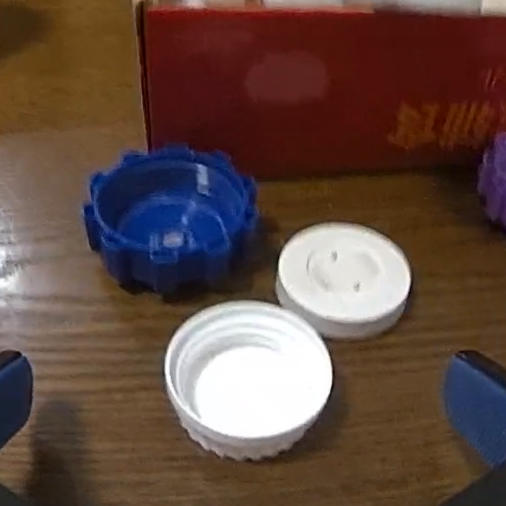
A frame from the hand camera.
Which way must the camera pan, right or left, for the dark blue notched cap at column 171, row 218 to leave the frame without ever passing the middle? right
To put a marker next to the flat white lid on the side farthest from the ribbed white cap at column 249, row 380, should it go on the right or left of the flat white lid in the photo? right
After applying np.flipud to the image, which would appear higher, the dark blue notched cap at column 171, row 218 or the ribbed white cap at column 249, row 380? the ribbed white cap
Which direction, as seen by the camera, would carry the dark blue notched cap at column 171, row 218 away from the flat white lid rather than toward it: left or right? left
